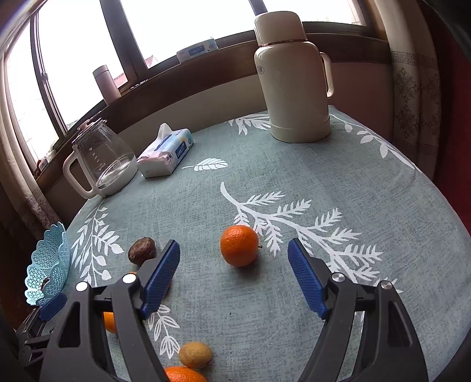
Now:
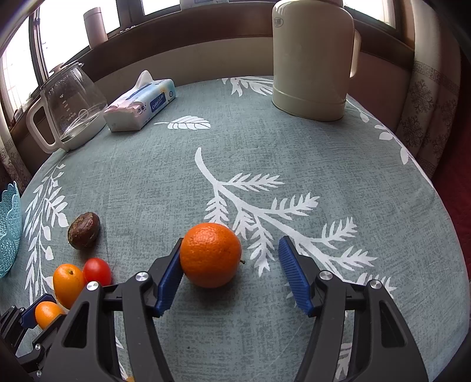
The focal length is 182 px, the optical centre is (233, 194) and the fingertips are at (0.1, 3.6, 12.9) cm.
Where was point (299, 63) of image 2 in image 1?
[283, 101]
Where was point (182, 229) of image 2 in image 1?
[219, 237]
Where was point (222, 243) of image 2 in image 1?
[245, 233]
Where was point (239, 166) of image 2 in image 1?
[252, 190]
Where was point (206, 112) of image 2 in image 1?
[222, 154]
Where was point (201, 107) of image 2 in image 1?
[217, 150]
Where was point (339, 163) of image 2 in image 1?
[325, 172]
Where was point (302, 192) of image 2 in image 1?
[298, 199]
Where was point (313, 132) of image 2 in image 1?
[304, 153]
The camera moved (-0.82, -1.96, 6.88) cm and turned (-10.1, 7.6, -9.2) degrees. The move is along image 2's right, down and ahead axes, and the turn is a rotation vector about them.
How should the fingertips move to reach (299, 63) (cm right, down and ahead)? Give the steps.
Same point in image 1: (283, 101)
Lens distortion: too large to triangulate
Depth by eye ~ 18.1 cm
Right of the camera ~ 8.6 cm
Down from the camera ~ -17.1 cm
Offset = (right, down, depth) - fingertips = (8.6, -17.1, 18.1) - (0.1, 3.6, 12.9) = (8.5, -20.7, 5.2) cm
Would closing now pinch that exact spot? no
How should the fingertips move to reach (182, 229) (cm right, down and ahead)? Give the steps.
Same point in image 1: (219, 237)
Lens distortion: small
With the camera's turn undone = (219, 237) rotated by (10.1, -7.6, 9.2) degrees = (191, 200)
Parallax in y = 200 - 229 = -29 px
Pixels from centre = 200 - 194 = 6 px
Depth = (focal length * move down - pixels from centre * move ahead) / parallax = (182 * (-1.96) - 6 * 6.88) / (-29) = (-356.72 - 41.28) / (-29) = -398 / (-29) = 13.7 cm
Right of the camera ~ -4.0 cm
Down from the camera ~ 2.8 cm
Offset = (right, down, depth) - fingertips = (-4.0, 2.8, 13.7) - (0.1, 3.6, 12.9) = (-4.1, -0.8, 0.8) cm
Would closing now pinch that exact spot? maybe
